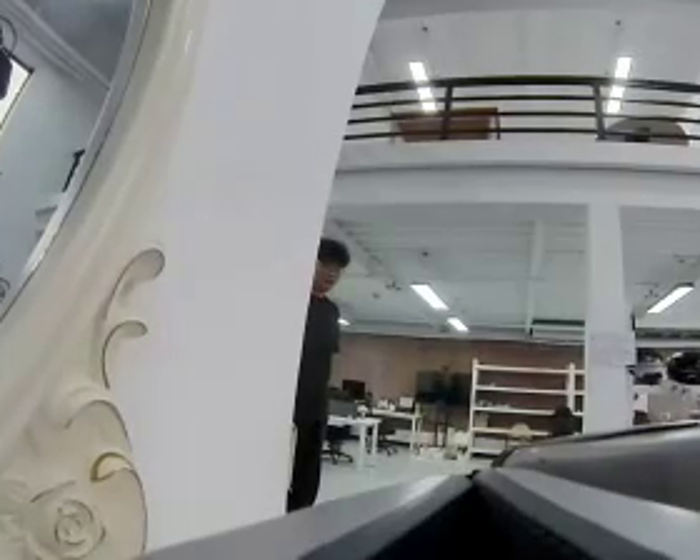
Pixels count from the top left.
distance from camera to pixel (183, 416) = 38 centimeters
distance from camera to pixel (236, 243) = 46 centimeters
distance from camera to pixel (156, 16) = 29 centimeters
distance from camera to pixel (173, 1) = 29 centimeters
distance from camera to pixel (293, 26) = 51 centimeters
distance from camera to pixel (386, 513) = 8 centimeters
